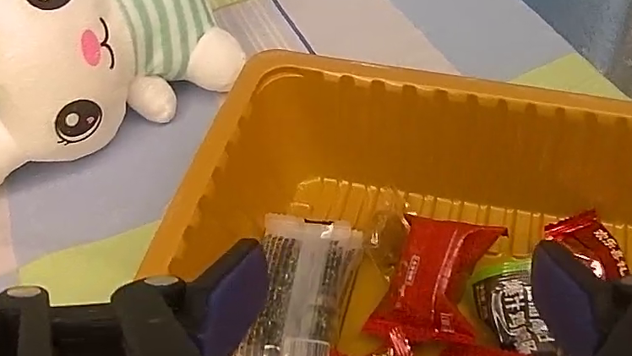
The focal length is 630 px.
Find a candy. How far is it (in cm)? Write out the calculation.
Location: (438, 259)
Opposite edges: (416, 342), (452, 220)
Size in pixels = sqrt((452 - 416)^2 + (342 - 220)^2) = 127 px
Physical size: about 5.7 cm
Depth = focal length * physical size / size in pixels = 630 * 5.7 / 127 = 28.3 cm
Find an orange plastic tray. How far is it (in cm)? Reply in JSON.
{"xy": [311, 137], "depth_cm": 33.2}
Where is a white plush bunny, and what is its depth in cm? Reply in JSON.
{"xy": [71, 41], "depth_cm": 30.8}
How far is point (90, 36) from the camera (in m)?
0.318
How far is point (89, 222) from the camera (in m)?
0.318
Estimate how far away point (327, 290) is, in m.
0.272
